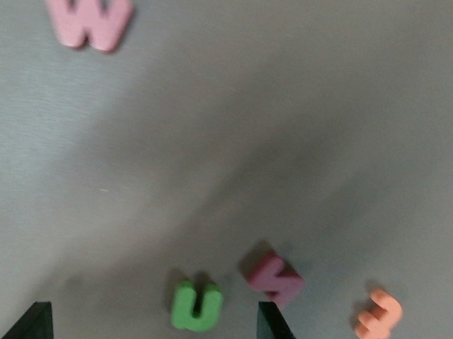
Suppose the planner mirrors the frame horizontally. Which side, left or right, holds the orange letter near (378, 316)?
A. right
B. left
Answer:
B
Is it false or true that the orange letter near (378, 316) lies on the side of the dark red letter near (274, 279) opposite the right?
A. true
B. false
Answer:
B
